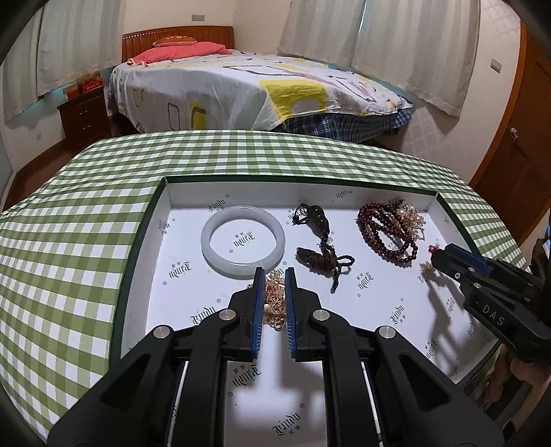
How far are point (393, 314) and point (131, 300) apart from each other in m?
0.192

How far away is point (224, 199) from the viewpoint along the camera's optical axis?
0.194 metres

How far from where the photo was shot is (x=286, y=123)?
422mm

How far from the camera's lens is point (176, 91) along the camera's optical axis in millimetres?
532

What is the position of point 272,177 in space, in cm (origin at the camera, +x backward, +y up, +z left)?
(-18.9, 4.0, 0.3)

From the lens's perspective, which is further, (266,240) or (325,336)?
(266,240)

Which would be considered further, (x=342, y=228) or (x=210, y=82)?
(x=210, y=82)

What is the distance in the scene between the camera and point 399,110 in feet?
3.495

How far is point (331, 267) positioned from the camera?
0.164 metres

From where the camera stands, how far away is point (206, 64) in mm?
560

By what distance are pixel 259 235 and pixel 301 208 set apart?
0.050 m

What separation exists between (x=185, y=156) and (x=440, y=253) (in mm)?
344

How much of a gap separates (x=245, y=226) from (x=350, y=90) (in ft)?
2.745

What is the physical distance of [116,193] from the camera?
0.198 m

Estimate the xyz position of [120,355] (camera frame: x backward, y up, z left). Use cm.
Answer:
(-7.4, -7.2, 8.5)

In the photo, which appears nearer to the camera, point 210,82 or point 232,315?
point 232,315

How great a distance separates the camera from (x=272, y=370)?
0.108 meters

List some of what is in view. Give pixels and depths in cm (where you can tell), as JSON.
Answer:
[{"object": "wooden door", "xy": [517, 155]}, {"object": "dark cord pendant", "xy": [319, 256]}, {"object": "white-lined tray", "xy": [157, 220], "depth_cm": 15.7}, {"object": "white jade bangle", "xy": [243, 246]}, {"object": "nightstand", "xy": [83, 113]}, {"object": "gold chain", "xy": [274, 301]}]
